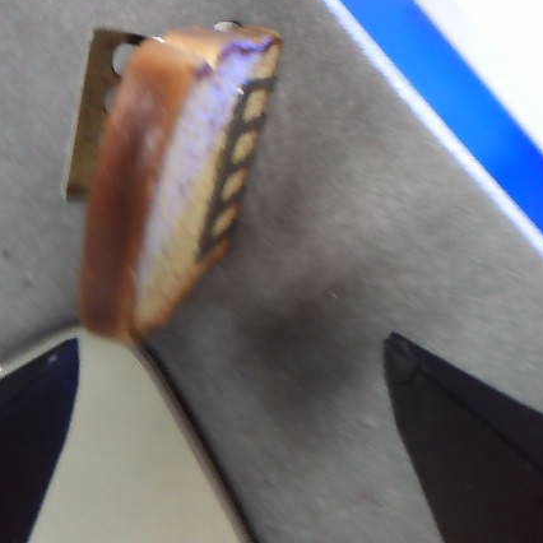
> Current distance from fingertips to the bread at pixel (185, 121) (cm)?
8.1 centimeters
